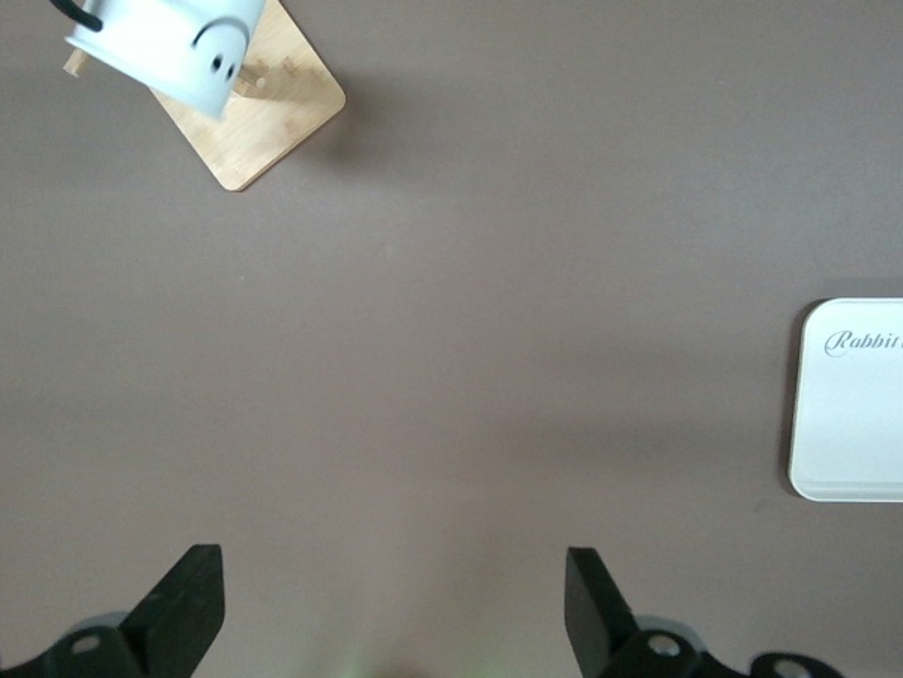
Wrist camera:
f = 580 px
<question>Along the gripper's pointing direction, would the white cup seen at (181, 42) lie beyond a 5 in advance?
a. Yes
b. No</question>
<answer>a.</answer>
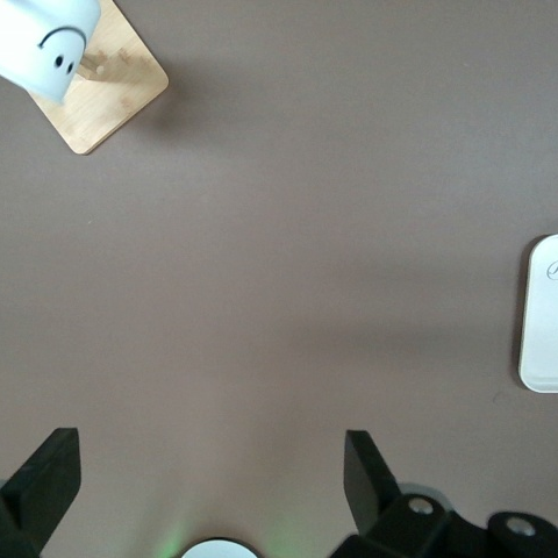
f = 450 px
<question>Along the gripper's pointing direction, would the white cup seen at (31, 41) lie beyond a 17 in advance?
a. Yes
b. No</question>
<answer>b.</answer>
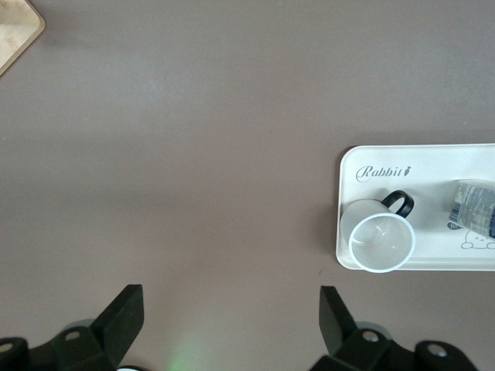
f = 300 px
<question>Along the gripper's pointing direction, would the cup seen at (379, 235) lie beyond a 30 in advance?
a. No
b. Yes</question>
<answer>a.</answer>
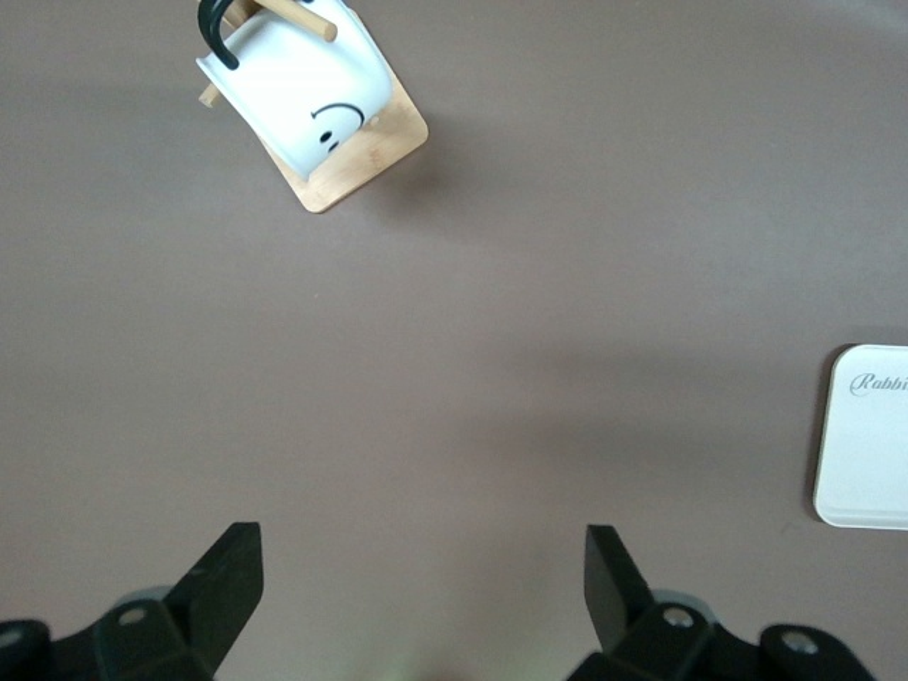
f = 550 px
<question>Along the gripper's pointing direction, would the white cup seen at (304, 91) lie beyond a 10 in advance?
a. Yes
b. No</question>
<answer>b.</answer>
